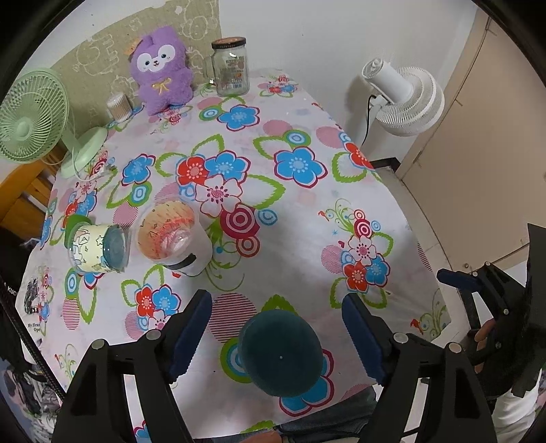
How far is the dark teal cylindrical cup seen at column 280, row 352 to the floral-cloth counter seen at column 306, row 218, in centimetres? Answer: about 18.8 cm
I'm wondering how far the spot at column 278, row 207 is from the spot at column 163, row 158. (Unit: centimetres) Answer: about 22.8 cm
The spot at column 418, row 188 is how far from the spot at column 209, row 263, in centimetres? Answer: about 136.0 cm
From the camera's point of view, is the dark teal cylindrical cup seen at column 280, row 352 or the spot at column 274, row 153 farther away? Answer: the spot at column 274, row 153
Which is further off, the spot at column 278, row 207 or the spot at column 418, row 188? Answer: the spot at column 418, row 188
How far apart are the spot at column 274, row 153 and the spot at column 431, row 197 in real space, point to point, in centimetres? Answer: about 120.1 cm
How far is the floral-cloth counter seen at column 306, row 218 from where the picture was taken, in centimetres? Answer: about 27.1 cm
